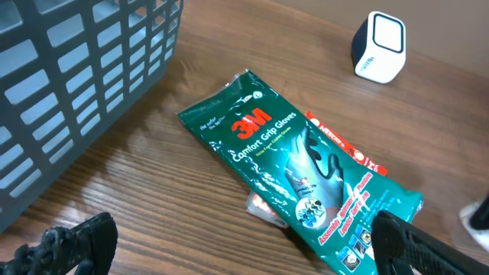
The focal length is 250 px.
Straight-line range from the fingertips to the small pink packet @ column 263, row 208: 7 in.
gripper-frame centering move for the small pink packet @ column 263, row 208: Right by 1 in and down by 5 in.
